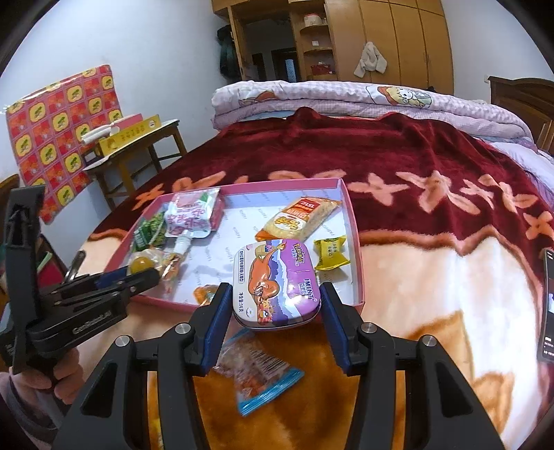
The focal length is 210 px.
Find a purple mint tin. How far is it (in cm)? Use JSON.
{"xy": [277, 280], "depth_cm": 11.3}
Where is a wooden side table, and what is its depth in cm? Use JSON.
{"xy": [140, 141], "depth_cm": 93.6}
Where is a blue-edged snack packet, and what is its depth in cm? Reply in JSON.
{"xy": [258, 372], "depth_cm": 12.0}
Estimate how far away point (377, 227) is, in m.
0.229
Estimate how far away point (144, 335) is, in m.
0.161
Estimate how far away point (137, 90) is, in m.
1.130
